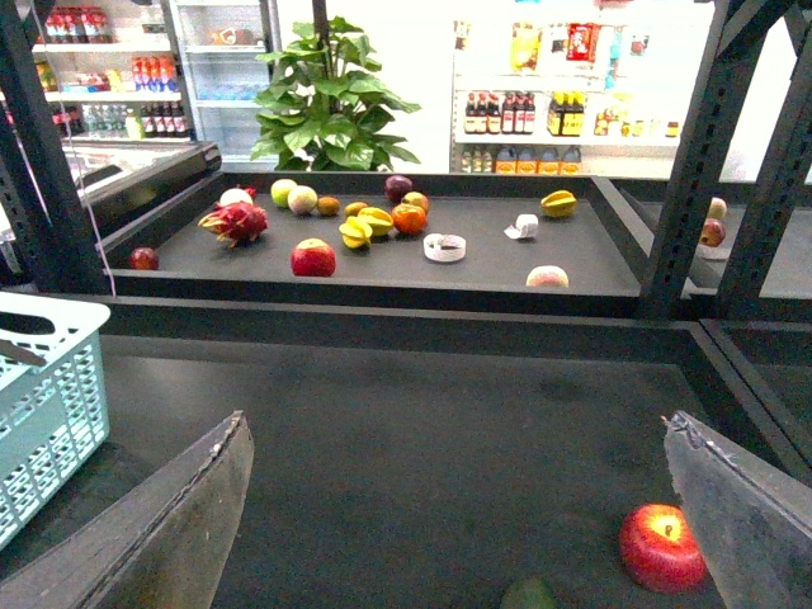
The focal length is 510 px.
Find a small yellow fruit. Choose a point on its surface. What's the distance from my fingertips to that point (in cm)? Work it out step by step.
Where the fingertips would meet: at (446, 424), depth ≈ 10.0 cm
Small yellow fruit: at (560, 203), depth ≈ 131.9 cm
Ahead = object depth − fingertip depth = 131.9 − 10.0 = 121.9 cm
Right of the fingertips ≈ 39.4 cm
Down from the fingertips ≈ -30.2 cm
Distance = √(ahead² + right² + down²) = √(121.9² + 39.4² + (-30.2)²) = 131.6 cm
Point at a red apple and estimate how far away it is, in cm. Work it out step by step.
Position in the image: (311, 256)
Opposite edges: (291, 257), (335, 257)
Span in pixels = 335 − 291 = 44 px
Actual span ≈ 9.2 cm
Depth = focal length × actual span / span in pixels = 510 × 9.2 / 44 = 106.6 cm
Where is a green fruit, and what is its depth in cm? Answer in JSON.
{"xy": [283, 187], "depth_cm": 145.0}
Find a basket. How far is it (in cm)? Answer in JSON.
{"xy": [55, 424], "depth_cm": 54.4}
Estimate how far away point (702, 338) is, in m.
0.76
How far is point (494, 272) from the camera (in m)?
1.08
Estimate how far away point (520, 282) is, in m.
1.04
